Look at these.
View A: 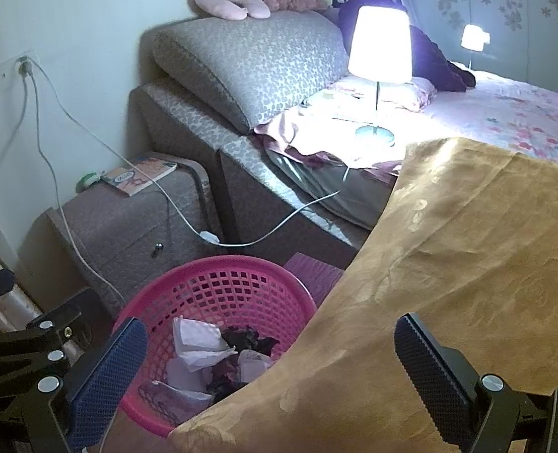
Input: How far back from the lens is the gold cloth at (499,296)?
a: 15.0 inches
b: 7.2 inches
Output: b
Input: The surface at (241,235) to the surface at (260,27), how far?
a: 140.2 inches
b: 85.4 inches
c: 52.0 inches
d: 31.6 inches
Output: d
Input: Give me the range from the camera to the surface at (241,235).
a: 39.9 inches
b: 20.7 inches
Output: a
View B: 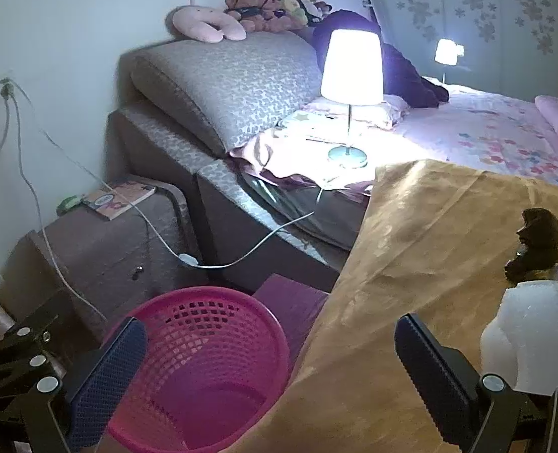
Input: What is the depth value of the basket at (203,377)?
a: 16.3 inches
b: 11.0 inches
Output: a
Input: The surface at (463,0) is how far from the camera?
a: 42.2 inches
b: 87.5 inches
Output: b
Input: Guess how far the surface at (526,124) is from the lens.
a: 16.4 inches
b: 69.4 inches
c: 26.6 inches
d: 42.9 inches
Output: d
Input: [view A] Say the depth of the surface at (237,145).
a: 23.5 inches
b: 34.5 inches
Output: b
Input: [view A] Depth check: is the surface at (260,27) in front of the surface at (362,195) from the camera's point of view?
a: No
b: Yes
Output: a
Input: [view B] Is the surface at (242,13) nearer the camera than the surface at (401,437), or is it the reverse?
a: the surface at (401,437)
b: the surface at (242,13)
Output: a
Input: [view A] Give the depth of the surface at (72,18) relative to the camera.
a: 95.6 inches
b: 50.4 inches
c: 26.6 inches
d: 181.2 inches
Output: c
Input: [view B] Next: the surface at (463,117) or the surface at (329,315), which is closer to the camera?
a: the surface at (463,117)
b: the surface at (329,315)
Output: b
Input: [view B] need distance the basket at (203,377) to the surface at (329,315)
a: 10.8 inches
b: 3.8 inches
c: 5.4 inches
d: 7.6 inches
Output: a
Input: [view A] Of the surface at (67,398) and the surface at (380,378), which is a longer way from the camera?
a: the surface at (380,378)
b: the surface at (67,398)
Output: a
